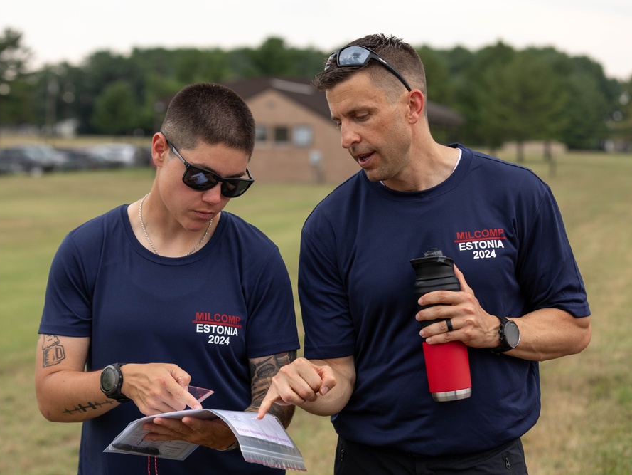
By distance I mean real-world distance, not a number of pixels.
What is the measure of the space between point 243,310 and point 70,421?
0.81 m

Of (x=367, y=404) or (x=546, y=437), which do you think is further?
(x=546, y=437)

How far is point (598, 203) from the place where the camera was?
33.0 meters

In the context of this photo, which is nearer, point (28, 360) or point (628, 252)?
point (28, 360)

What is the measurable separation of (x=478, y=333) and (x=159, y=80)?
254ft

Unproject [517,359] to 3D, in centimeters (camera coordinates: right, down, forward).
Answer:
(80, 48, 320)

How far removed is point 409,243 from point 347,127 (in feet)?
1.70

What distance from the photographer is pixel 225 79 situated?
244 ft

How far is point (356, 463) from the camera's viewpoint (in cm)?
338

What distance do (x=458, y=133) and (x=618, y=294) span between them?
66.0m

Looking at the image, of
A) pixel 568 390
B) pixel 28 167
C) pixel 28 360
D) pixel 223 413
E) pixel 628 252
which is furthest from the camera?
pixel 28 167

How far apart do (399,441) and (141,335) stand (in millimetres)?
1092

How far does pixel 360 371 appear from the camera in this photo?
3.33 meters

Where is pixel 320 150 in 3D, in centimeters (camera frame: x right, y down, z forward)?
(31, -546, 5100)

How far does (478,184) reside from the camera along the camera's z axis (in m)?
3.25

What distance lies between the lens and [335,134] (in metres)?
51.1

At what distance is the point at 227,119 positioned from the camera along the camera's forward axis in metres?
3.26

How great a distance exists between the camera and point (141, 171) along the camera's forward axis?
59973 mm

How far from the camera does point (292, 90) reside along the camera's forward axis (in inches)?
2178

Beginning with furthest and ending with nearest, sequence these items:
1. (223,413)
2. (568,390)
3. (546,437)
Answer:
(568,390)
(546,437)
(223,413)

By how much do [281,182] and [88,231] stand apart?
156ft

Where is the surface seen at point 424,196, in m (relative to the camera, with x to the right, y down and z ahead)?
(0.43, -0.16, 3.23)
